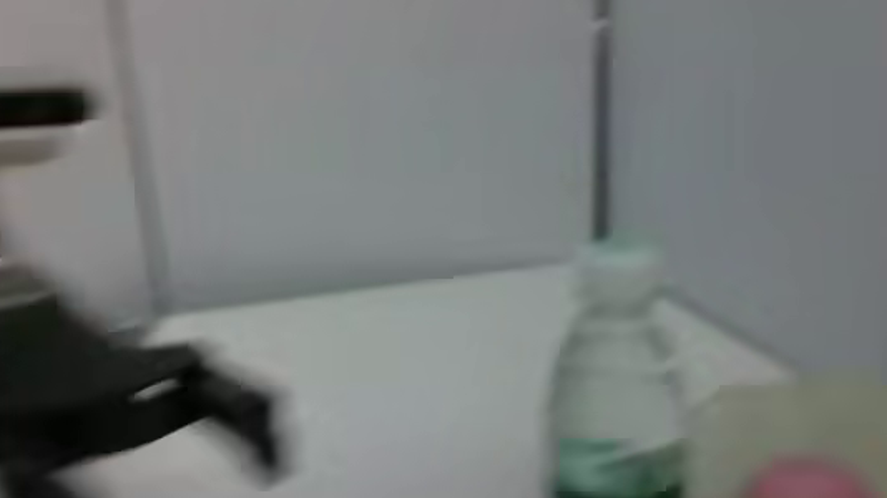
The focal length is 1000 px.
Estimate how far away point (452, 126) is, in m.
0.888
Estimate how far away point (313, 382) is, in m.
0.719
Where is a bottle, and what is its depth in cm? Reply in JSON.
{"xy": [617, 417], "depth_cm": 40.3}
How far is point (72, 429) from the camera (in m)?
0.411
